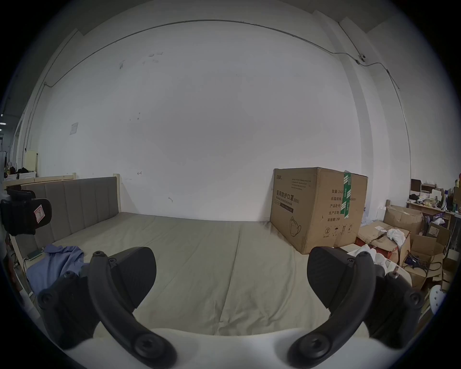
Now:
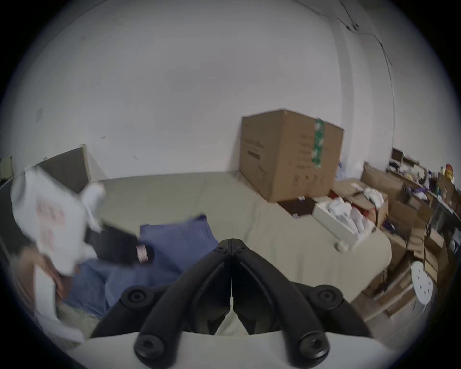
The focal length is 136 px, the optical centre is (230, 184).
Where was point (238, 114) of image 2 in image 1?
[270, 166]
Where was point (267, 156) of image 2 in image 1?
[301, 210]
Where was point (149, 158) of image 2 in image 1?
[183, 202]
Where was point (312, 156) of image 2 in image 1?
[341, 209]
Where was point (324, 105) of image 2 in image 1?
[346, 151]
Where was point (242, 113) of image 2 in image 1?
[274, 166]
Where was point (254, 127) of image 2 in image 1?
[287, 181]
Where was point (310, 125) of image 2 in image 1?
[340, 179]
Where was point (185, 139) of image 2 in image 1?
[220, 189]
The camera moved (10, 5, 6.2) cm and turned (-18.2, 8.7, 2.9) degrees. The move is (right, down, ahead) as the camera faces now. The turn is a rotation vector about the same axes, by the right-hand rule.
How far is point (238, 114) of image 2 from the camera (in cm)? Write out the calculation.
In image 1: (270, 166)
Lens distortion: too large to triangulate
Estimated depth ≈ 104.8 cm
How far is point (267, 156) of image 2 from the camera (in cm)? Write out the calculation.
In image 1: (301, 210)
Lens distortion: too large to triangulate
Estimated depth ≈ 72.5 cm
